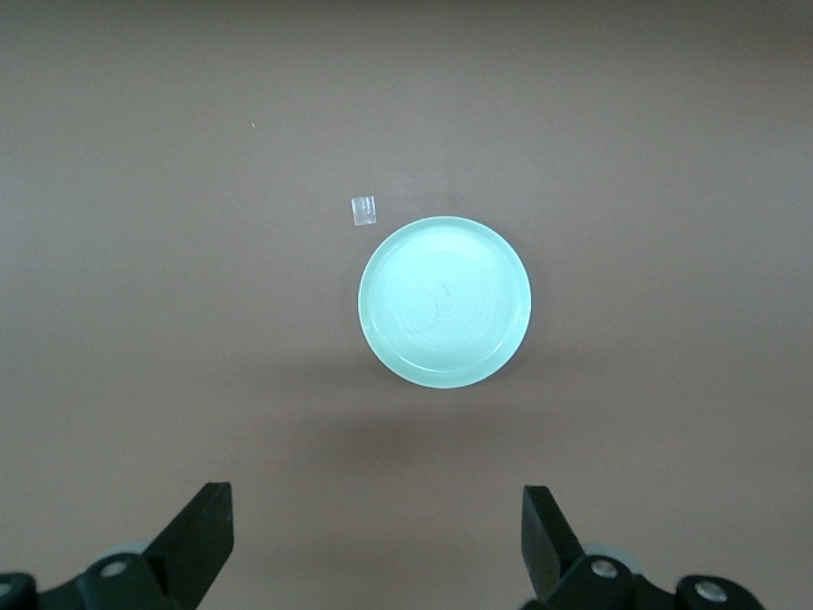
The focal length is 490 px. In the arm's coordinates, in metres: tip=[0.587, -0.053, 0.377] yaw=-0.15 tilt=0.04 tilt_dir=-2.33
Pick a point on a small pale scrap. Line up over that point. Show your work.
Small pale scrap: pixel (362, 203)
Where the gripper would land: (408, 326)
Gap right in the image ≈ -0.047 m
Gap up in the image ≈ 0.135 m
Image right, in the arm's axes = (cos(yaw), sin(yaw)) = (cos(-0.15), sin(-0.15)) = (0.989, -0.149)
Image up, in the arm's axes = (-sin(yaw), cos(yaw)) = (0.149, 0.989)
Move = gap right · image right + gap up · image up = -0.047 · (0.989, -0.149) + 0.135 · (0.149, 0.989) = (-0.026, 0.141) m
New position = tip + move = (0.587, -0.053) + (-0.026, 0.141) = (0.561, 0.088) m
Distance to move = √((-0.026)² + 0.141²) = 0.143 m
Already lined up (within 0.02 m)? 0.143 ≥ 0.02, so no
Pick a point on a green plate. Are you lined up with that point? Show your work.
Green plate: pixel (445, 291)
Where the gripper would land: (408, 326)
Gap right in the image ≈ 0.041 m
Gap up in the image ≈ 0.038 m
Image right, in the arm's axes = (cos(yaw), sin(yaw)) = (cos(-0.15), sin(-0.15)) = (0.989, -0.149)
Image up, in the arm's axes = (-sin(yaw), cos(yaw)) = (0.149, 0.989)
Move = gap right · image right + gap up · image up = 0.041 · (0.989, -0.149) + 0.038 · (0.149, 0.989) = (0.046, 0.031) m
New position = tip + move = (0.587, -0.053) + (0.046, 0.031) = (0.633, -0.022) m
Distance to move = √(0.046² + 0.031²) = 0.055 m
Lined up (within 0.02 m)? 0.055 ≥ 0.02, so no
